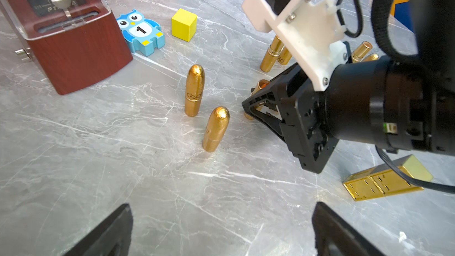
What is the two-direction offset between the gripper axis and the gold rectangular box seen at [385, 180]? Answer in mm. Right: 162mm, then down: 57mm.
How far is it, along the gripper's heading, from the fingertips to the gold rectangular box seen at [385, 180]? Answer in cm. 7.2cm.
